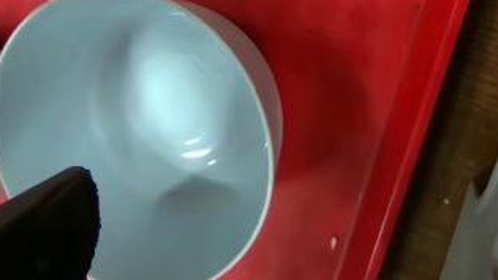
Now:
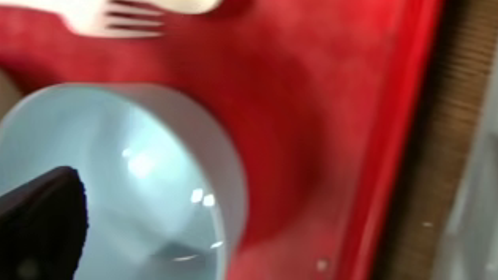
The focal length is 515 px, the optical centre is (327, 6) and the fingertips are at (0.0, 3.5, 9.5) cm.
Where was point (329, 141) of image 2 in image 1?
[351, 112]
